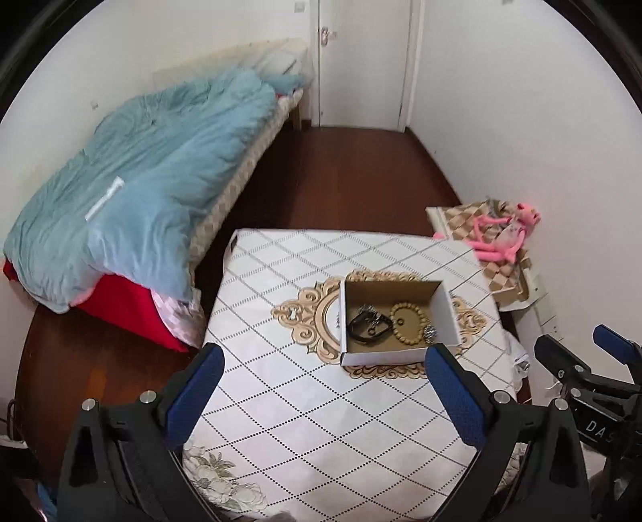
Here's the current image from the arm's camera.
The point at x=137, y=141 is how far from the camera?
0.866 metres.

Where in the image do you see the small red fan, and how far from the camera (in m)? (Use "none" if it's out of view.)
none

Does this frame include the blue quilt? Answer yes or no.
Yes.

Does this frame include the open cardboard box? Answer yes or no.
Yes.

